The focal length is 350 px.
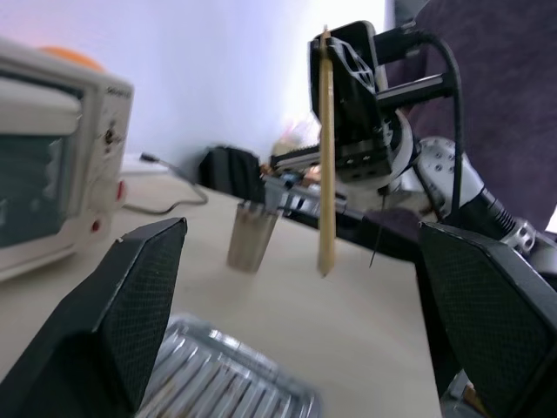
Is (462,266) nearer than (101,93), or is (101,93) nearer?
(462,266)

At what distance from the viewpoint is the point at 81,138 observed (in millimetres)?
304

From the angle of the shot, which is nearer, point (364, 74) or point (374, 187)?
point (364, 74)

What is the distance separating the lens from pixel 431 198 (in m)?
0.286

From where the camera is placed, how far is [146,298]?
0.072m

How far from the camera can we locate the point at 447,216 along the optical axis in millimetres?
290

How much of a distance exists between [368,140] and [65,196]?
274 mm

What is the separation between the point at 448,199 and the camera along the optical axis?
0.938ft

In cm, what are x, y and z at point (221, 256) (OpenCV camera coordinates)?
(-7.4, 6.2, 48.2)

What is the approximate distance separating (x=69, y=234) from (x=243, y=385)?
0.212 m

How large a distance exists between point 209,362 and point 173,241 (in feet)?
0.659

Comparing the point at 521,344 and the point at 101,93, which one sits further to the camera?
the point at 101,93

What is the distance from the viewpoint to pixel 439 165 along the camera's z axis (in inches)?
11.24

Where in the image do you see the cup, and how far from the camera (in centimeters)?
(253, 235), 44.2 centimeters

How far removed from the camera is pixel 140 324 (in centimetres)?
6.9

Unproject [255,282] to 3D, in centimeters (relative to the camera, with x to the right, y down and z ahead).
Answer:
(-2.4, 9.0, 43.8)

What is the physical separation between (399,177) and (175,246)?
0.222m

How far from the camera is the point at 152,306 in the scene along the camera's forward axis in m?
0.076
